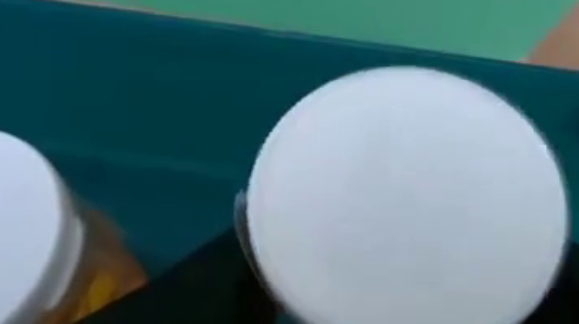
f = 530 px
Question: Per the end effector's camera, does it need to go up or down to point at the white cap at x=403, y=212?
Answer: up

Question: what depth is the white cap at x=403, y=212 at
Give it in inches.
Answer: ~2.7 inches

